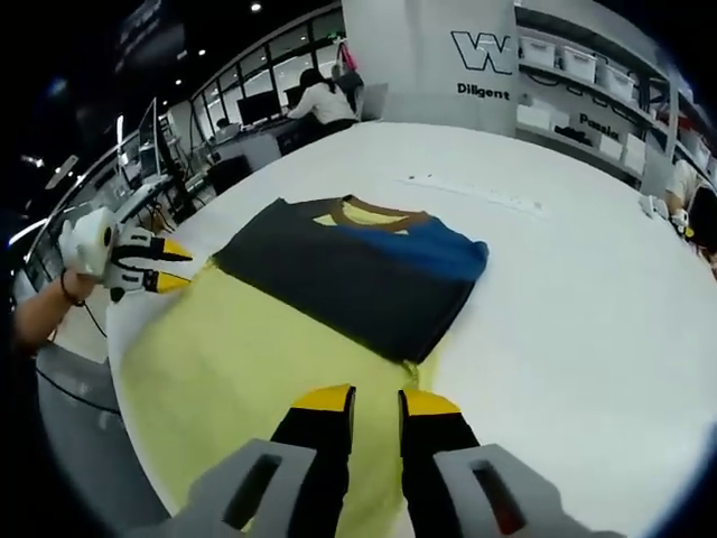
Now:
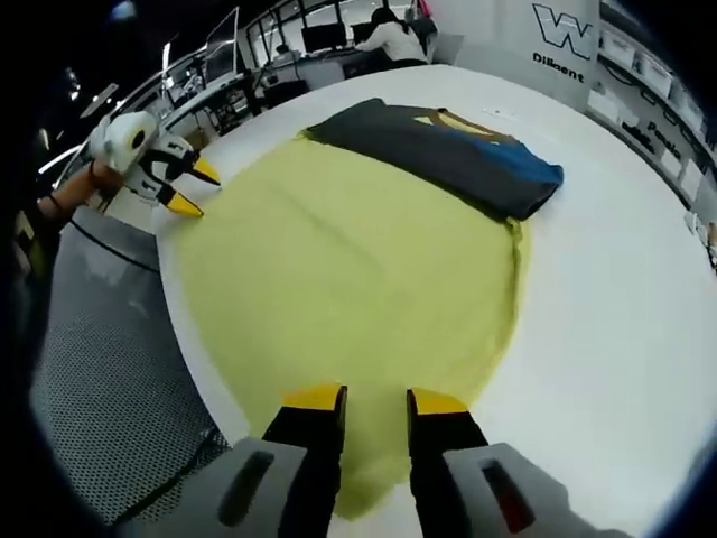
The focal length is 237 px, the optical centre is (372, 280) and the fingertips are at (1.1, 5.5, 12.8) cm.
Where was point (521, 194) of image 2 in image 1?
[428, 310]
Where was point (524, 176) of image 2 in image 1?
[434, 277]
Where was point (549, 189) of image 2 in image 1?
[466, 288]
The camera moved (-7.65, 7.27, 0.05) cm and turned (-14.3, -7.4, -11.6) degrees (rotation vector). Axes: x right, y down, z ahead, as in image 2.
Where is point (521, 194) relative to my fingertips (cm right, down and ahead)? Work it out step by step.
Match in image 1: (428, 310)
Lens distortion: too large to triangulate
Depth ~ 18.2 cm
Right of the camera ~ 14.1 cm
Down from the camera ~ -8.2 cm
From the fingertips = (right, down, depth) - fingertips = (14.1, -8.2, 18.2) - (1.1, 5.5, 12.8) = (13.0, -13.7, 5.4) cm
Would closing now pinch that exact spot? no
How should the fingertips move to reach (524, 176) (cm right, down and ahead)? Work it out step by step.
Match in image 1: (434, 277)
Lens distortion: too large to triangulate
Depth ~ 20.1 cm
Right of the camera ~ 16.6 cm
Down from the camera ~ -11.4 cm
From the fingertips = (right, down, depth) - fingertips = (16.6, -11.4, 20.1) - (1.1, 5.5, 12.8) = (15.5, -16.9, 7.3) cm
Would closing now pinch that exact spot? no
